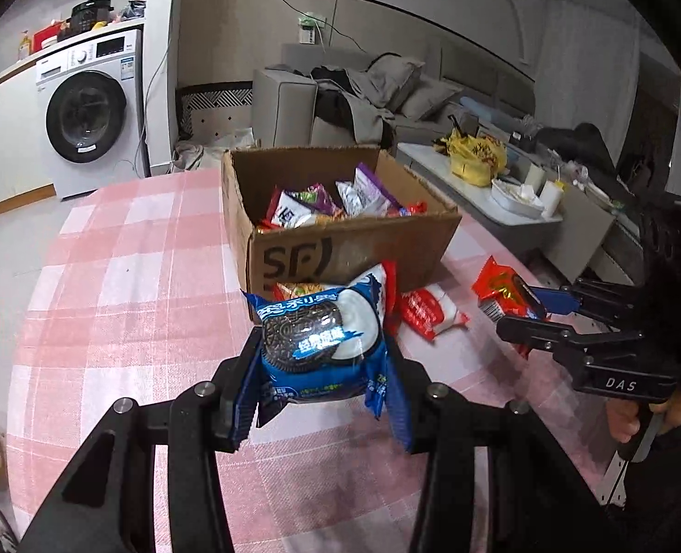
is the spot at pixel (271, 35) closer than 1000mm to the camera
No

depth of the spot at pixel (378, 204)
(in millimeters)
Approx. 375mm

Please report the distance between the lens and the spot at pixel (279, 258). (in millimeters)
Approx. 256mm

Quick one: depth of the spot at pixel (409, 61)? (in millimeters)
Approx. 1864mm

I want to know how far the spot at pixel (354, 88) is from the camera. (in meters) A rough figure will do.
Approx. 1.72m

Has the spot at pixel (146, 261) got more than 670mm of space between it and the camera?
No

